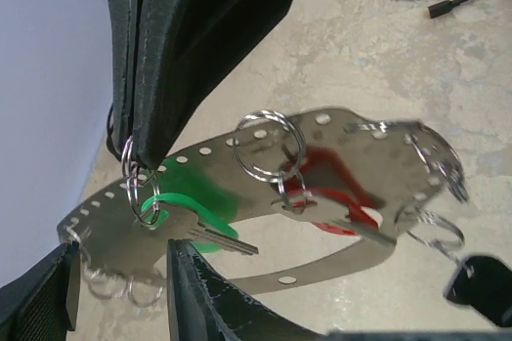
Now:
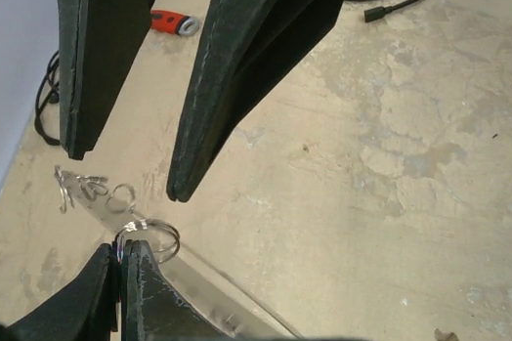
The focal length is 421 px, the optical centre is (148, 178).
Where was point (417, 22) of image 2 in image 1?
[490, 12]
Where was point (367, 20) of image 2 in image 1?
[433, 15]
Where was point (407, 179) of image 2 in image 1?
[482, 178]
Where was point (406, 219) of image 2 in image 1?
[482, 220]
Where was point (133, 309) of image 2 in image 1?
on the gripper
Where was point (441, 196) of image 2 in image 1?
out of view
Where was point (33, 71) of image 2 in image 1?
[104, 95]
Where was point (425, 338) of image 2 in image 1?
out of view
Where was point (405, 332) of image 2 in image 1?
hidden
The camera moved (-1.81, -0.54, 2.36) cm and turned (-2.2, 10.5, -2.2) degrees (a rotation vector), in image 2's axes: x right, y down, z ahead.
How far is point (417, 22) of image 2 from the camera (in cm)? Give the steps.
Match in image 1: (490, 12)
Lens distortion: too large to triangulate
Depth ≈ 43.8 cm
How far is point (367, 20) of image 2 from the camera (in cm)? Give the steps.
Match in image 1: (433, 15)
Lens distortion: small
Without the rotation = (433, 15) rotated by (2.2, -10.5, 2.2) degrees = (341, 22)
Parallax in x = 341 - 367 = -26 px
Pixels from centre = 341 - 148 = 193 px
Depth = (focal length * move right - pixels from centre * move ahead) / parallax = (421 * (-1.81) - 193 * 2.36) / (-26) = (-762.01 - 455.48) / (-26) = -1217.49 / (-26) = 46.8 cm
